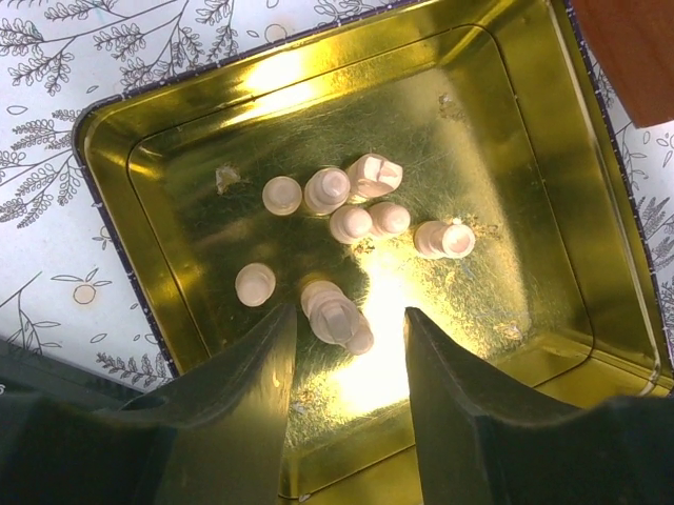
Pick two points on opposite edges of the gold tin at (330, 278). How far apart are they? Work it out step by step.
Real size ≈ 17.0 cm
Edges: (161, 335), (623, 182)
Size in pixels = √((623 − 161)² + (335 − 182)²) = 487 px
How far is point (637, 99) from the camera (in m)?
0.211
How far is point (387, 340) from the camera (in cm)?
20.5
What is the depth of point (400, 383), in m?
0.207
